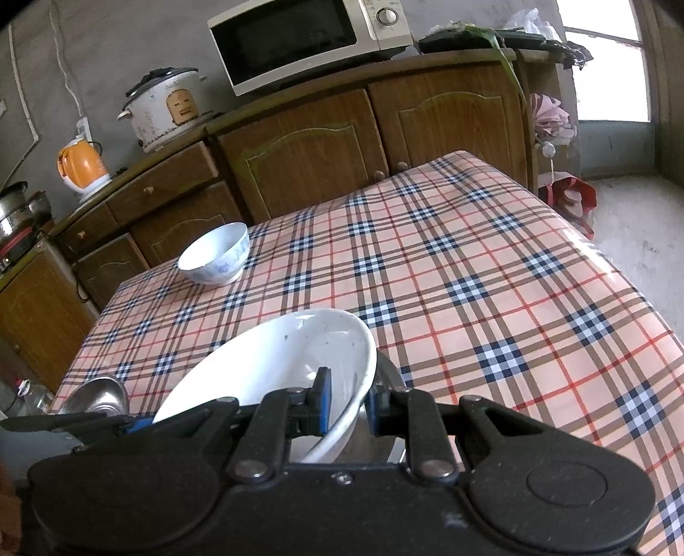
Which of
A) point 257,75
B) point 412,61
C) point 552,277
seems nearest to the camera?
point 552,277

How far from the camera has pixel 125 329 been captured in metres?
0.499

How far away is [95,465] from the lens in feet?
0.150

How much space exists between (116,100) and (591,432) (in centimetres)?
166.5

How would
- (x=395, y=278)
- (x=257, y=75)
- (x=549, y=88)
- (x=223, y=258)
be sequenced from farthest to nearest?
(x=549, y=88) → (x=257, y=75) → (x=223, y=258) → (x=395, y=278)

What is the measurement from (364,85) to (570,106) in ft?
3.514

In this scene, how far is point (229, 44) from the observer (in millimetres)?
559

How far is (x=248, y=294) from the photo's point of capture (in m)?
0.453

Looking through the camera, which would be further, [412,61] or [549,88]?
[549,88]

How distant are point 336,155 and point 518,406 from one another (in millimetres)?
651

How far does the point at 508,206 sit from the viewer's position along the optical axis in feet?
1.360

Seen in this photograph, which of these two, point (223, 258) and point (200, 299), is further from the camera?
point (200, 299)

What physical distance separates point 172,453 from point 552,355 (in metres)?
0.284

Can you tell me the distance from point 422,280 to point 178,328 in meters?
0.361

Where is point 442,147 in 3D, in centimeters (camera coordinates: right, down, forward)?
(23.5, -35.9, 66.8)

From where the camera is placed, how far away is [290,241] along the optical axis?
0.528 meters

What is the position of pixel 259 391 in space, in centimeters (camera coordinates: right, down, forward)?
(-5.5, 6.0, 20.0)

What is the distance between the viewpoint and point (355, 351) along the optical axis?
6.19 inches

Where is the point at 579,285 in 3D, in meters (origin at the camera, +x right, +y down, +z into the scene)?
(0.250, -0.015, 0.268)

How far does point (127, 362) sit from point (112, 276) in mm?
665

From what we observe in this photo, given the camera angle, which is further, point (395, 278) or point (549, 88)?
point (549, 88)

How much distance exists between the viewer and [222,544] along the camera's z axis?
0.036 meters

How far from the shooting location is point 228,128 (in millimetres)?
636
